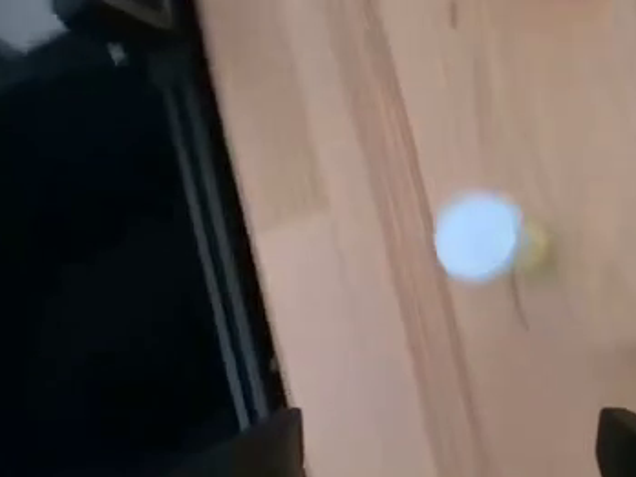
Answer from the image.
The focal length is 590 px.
forward gripper travel left to the white cap at (477,222) = 76 mm
the white cap at (477,222) horizontal side vs hand = Right
EE-frame vertical error the white cap at (477,222) = Up 23 mm
